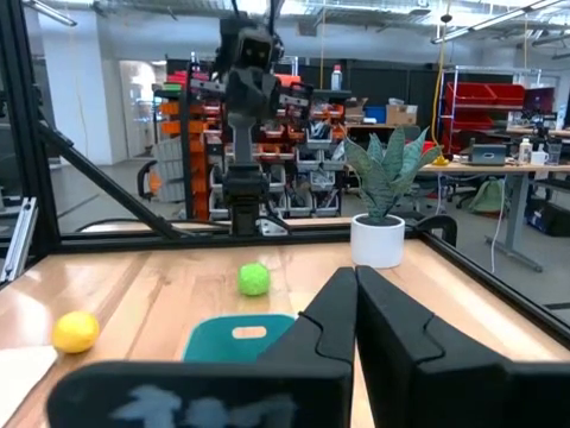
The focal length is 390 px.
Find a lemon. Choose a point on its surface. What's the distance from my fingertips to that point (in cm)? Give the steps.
Where the fingertips would meet: pixel (352, 280), depth ≈ 10.9 cm
Lemon: pixel (77, 327), depth ≈ 40.3 cm
Forward = object depth − fingertip depth = 40.3 − 10.9 = 29.4 cm
Right of the fingertips ≈ -26.2 cm
Down from the fingertips ≈ 10.1 cm
Distance = √(forward² + right² + down²) = √(29.4² + (-26.2)² + 10.1²) = 40.7 cm
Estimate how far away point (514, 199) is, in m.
2.960
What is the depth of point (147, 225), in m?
0.704
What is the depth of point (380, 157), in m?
0.637
